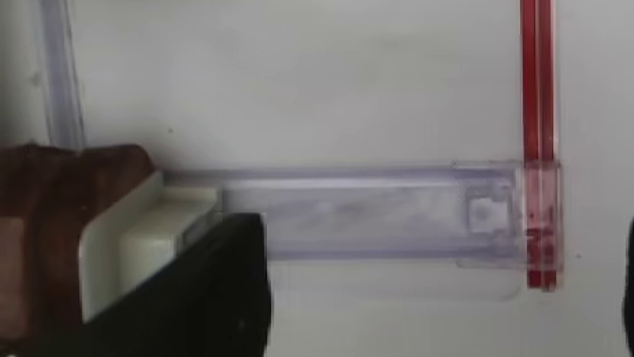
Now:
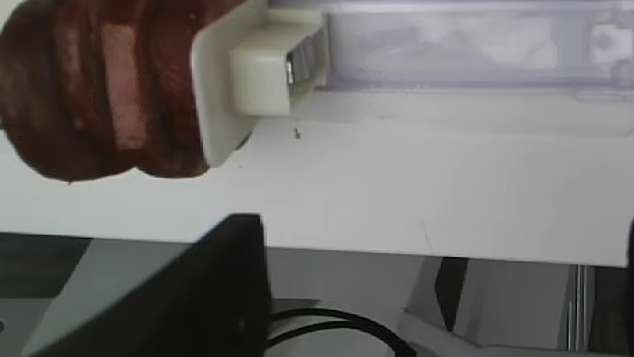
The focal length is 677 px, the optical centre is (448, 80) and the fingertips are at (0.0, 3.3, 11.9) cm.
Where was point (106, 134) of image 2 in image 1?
out of view
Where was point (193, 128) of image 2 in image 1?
[76, 317]
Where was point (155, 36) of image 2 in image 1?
[44, 228]
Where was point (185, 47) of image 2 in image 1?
[74, 238]
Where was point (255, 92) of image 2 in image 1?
[142, 275]
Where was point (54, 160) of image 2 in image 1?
out of view
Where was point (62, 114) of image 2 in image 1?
out of view
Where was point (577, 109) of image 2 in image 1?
[460, 275]
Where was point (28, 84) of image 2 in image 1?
out of view
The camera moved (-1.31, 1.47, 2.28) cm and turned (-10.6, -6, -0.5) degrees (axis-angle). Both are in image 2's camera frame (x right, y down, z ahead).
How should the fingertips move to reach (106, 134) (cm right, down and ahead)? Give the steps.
In image 1: out of view, so can't triangulate
Estimated depth ≈ 18.3 cm
Right of the camera = (x − centre x) × depth ÷ focal length = (106 − 448) × 18.3 ÷ 677 = -9.2 cm
Down from the camera = (y − centre y) × depth ÷ focal length = (134 − 80) × 18.3 ÷ 677 = 1.5 cm
Offset = (right, down, depth) − fingertips = (-9.2, 1.5, 18.3) − (0.0, 3.3, 11.9) = (-9.2, -1.8, 6.4) cm
Between the fingers? no
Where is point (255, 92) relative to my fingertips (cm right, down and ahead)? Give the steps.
In image 1: (142, 275)
Lens distortion: small
With the camera's turn undone = (142, 275) rotated by (10.6, 6, 0.5) degrees = (231, 138)
Shift in y = 138 − 92 = 46 px
Pixels from centre = 138 − 80 = 58 px
Depth = (focal length × move down − pixels from centre × move ahead) ÷ shift = (677 × 1.47 − 58 × 2.28) ÷ 46 = (995.19 − 132.24) ÷ 46 = 862.95 ÷ 46 = 18.8 cm
Right of the camera = (x − centre x) × depth ÷ focal length = (255 − 448) × 18.8 ÷ 677 = -5.4 cm
Down from the camera = (y − centre y) × depth ÷ focal length = (92 − 80) × 18.8 ÷ 677 = 0.3 cm
Offset = (right, down, depth) − fingertips = (-5.4, 0.3, 18.8) − (0.0, 3.3, 11.9) = (-5.4, -3.0, 6.9) cm
Between the fingers? no
